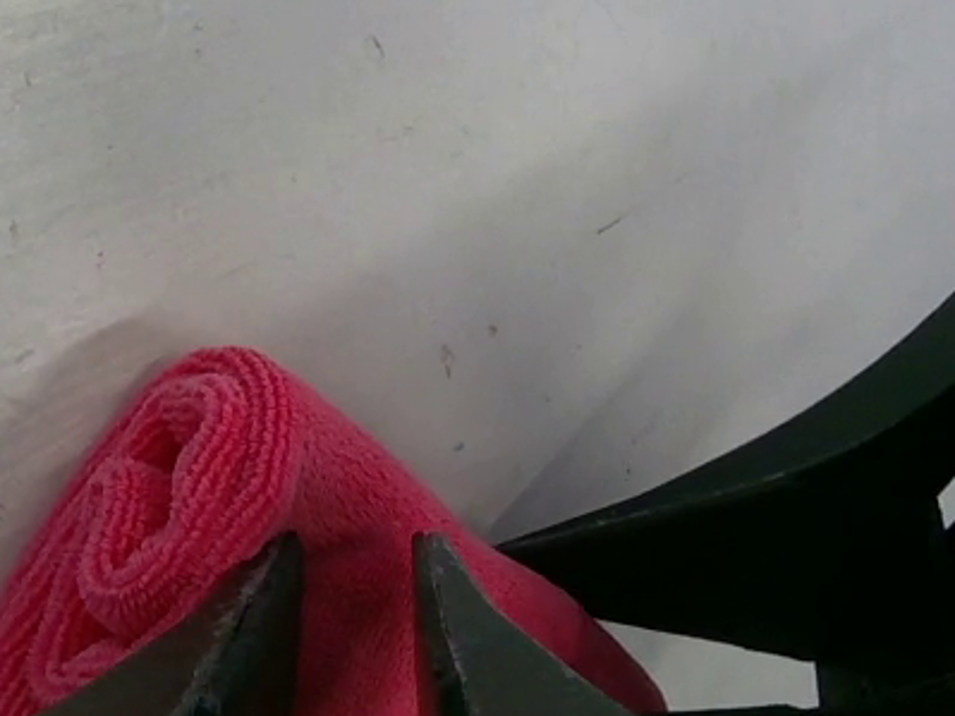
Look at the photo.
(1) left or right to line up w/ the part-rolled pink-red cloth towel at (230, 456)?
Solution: Left
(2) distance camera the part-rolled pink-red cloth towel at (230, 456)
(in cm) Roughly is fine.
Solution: 14 cm
